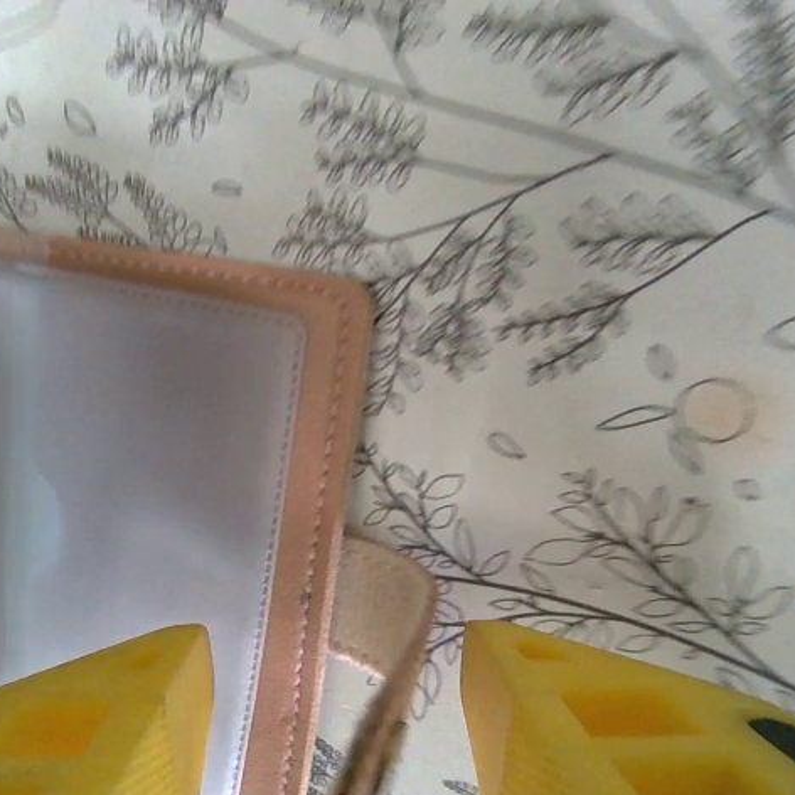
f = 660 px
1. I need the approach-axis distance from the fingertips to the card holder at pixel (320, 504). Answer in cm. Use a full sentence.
Counting only the direction the gripper points, the card holder at pixel (320, 504) is ahead of the jaw tips by 2.2 cm.
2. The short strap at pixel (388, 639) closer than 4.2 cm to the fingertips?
Yes
